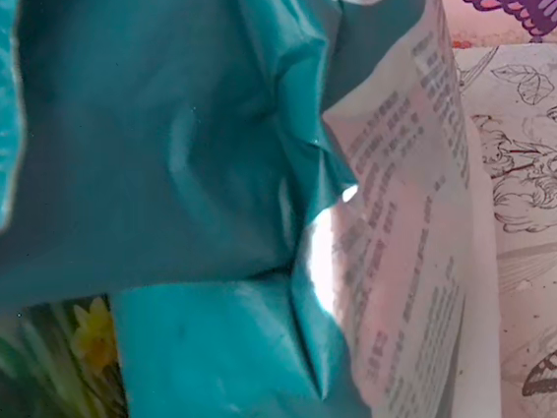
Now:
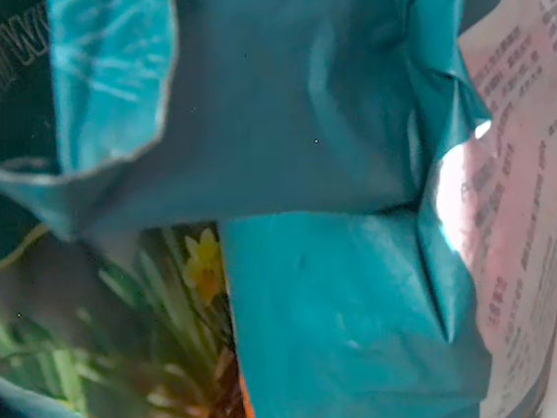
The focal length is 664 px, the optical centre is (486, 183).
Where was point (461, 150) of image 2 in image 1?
[328, 214]
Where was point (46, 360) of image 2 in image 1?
out of view
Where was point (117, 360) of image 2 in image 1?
out of view
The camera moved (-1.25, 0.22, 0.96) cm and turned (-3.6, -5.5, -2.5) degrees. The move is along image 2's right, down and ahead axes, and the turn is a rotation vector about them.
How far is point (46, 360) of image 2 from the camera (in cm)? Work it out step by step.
Same point in image 1: out of view, so can't triangulate
Depth ≈ 15.8 cm
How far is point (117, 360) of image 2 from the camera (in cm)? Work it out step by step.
Same point in image 1: out of view, so can't triangulate
Depth ≈ 17.0 cm
